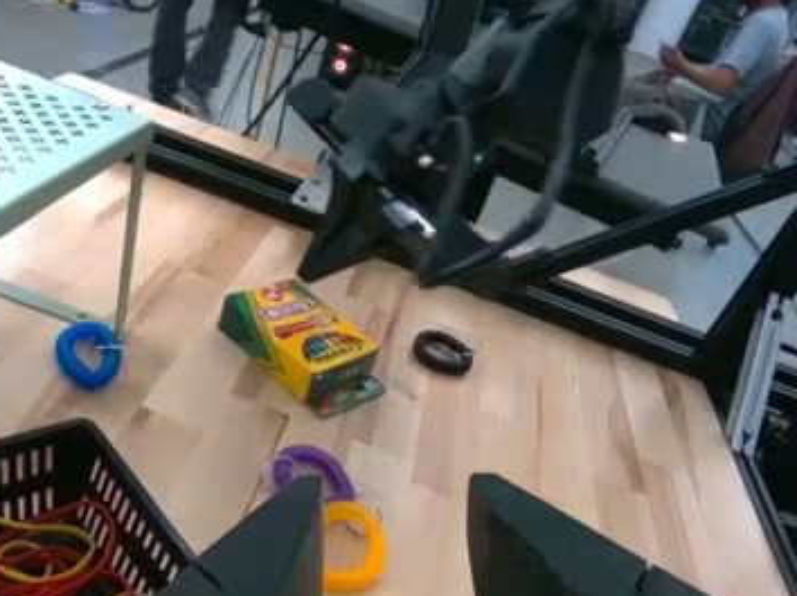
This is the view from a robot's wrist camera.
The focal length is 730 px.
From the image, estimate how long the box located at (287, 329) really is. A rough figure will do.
0.12 meters
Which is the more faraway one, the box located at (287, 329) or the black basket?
the box
